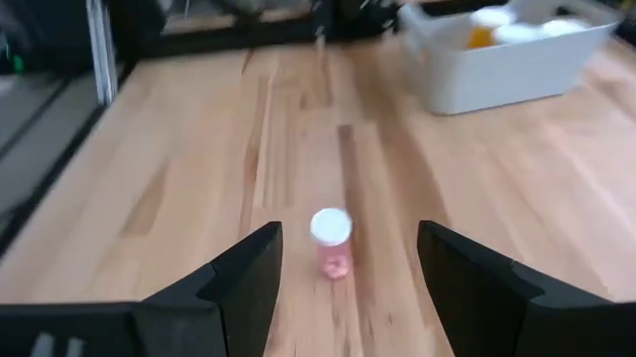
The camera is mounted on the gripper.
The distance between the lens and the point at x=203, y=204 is 317 mm.
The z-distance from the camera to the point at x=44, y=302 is 264 mm.
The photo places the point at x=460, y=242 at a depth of 85 mm.
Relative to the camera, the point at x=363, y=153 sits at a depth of 342 mm.
